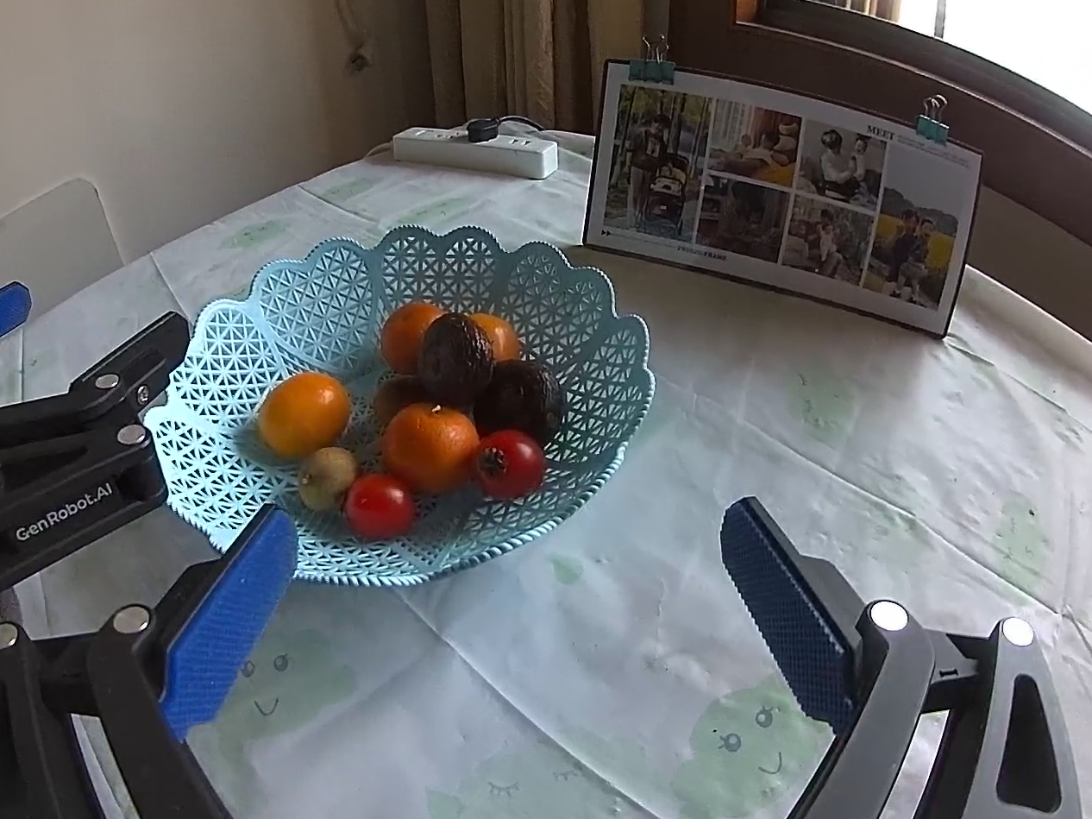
<question>Asked to hand over the right-hand one of the two as seen in the picture, which would you give, the dark round fruit at (521,398) or the orange at (305,413)?</question>
<answer>the dark round fruit</answer>
<question>To spot the orange at (305,413) near the beginning of an edge-to-edge sweep of the photo, should the sweep begin at the right or left edge?</question>
<answer>left</answer>
